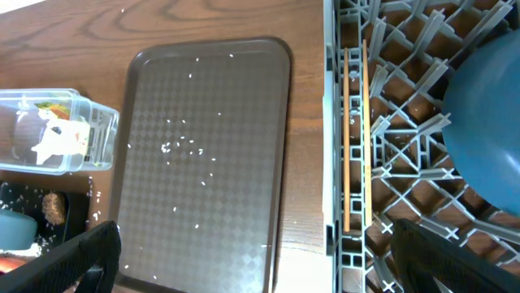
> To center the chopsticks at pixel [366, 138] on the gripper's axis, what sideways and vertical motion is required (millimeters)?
Right by 135mm / down by 58mm
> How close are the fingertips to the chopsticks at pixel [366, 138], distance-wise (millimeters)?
274mm
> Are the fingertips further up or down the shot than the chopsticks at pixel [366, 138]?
Down
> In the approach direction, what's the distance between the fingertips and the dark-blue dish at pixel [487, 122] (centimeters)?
15.0cm
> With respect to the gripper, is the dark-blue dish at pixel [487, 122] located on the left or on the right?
Right
